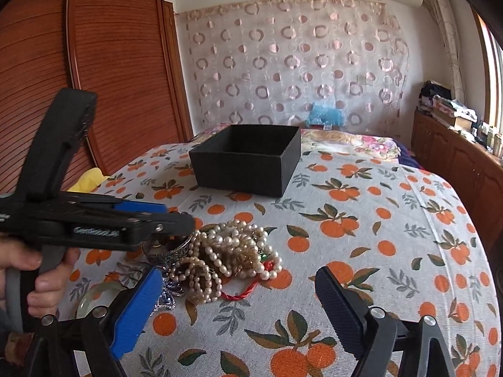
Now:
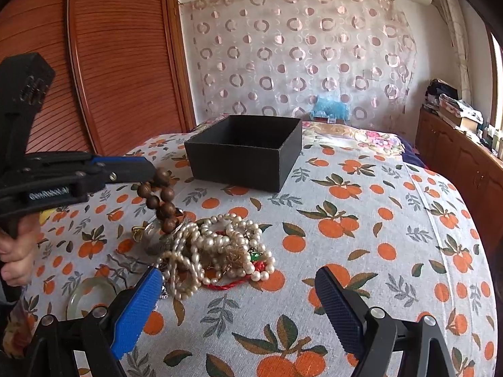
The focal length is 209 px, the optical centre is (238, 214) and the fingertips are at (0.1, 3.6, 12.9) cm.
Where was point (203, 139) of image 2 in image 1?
[206, 148]
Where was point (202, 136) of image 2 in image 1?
[204, 145]
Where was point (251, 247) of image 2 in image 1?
[259, 248]
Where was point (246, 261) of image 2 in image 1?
[256, 261]
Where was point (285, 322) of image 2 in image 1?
[294, 317]
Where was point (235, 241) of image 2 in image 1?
[244, 243]
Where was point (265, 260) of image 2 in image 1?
[273, 260]
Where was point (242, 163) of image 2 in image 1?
[246, 170]
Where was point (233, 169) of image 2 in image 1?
[237, 176]
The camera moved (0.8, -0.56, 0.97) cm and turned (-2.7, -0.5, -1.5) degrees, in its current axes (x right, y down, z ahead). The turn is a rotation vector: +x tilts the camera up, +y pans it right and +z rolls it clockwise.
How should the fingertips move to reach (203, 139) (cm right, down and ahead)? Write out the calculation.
In image 1: (206, 148)
Lens distortion: small
With the camera's turn undone = (206, 148) rotated by (2.7, 0.5, 1.5) degrees = (209, 136)
Shift in x = 209 - 203 = 6 px, too small to triangulate
Depth ~ 28.3 cm
Right of the camera ~ -5.1 cm
Down from the camera ~ -10.7 cm
Offset = (right, down, depth) - fingertips = (-5.1, -10.7, 28.3) - (0.1, 3.6, 12.9) = (-5.2, -14.3, 15.4) cm
Between the fingers? no
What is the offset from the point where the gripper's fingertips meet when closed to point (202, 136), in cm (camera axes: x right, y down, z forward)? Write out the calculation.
In image 1: (204, 145)
Lens distortion: small
With the camera's turn undone = (204, 145) rotated by (2.7, 0.5, 1.5) degrees = (207, 133)
Shift in x = 207 - 202 = 5 px, too small to triangulate
Depth ~ 28.1 cm
Right of the camera ~ -5.2 cm
Down from the camera ~ -11.1 cm
Offset = (right, down, depth) - fingertips = (-5.2, -11.1, 28.1) - (0.1, 3.6, 12.9) = (-5.3, -14.7, 15.2) cm
Between the fingers? no
